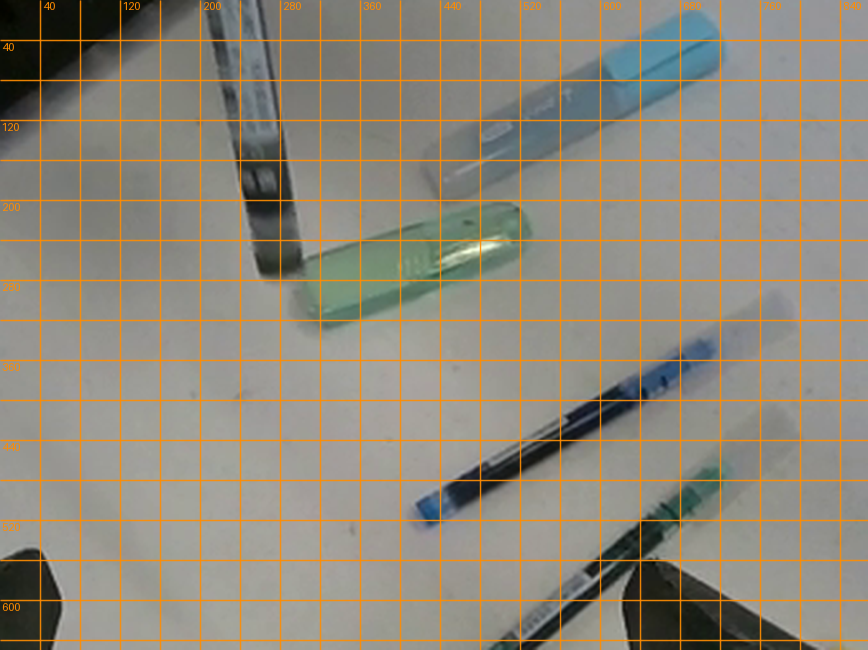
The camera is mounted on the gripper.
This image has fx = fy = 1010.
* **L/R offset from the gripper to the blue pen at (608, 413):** right: 81 millimetres
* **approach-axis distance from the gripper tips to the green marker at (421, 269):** 201 millimetres
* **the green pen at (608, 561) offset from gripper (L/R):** right: 78 millimetres
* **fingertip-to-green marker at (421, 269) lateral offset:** right: 20 millimetres
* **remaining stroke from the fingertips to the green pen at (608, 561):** 98 millimetres
